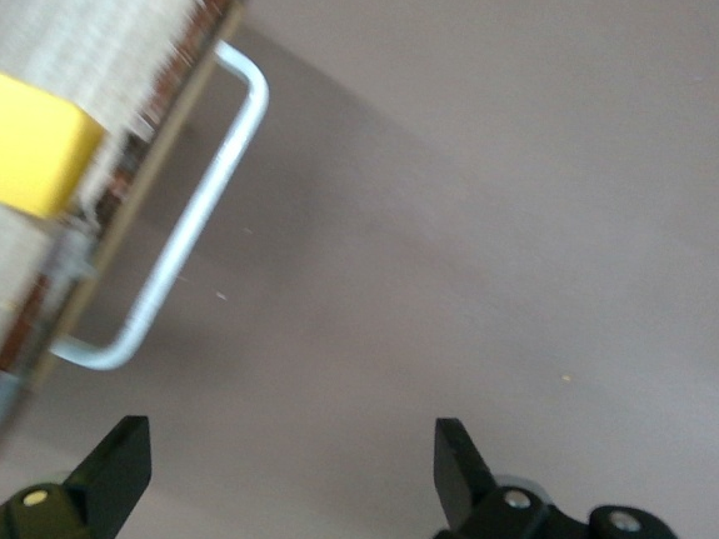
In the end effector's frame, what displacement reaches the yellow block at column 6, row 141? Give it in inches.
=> left: 4.6, then up: 4.2, then forward: 1.5
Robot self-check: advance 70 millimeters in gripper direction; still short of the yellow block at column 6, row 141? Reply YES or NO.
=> NO
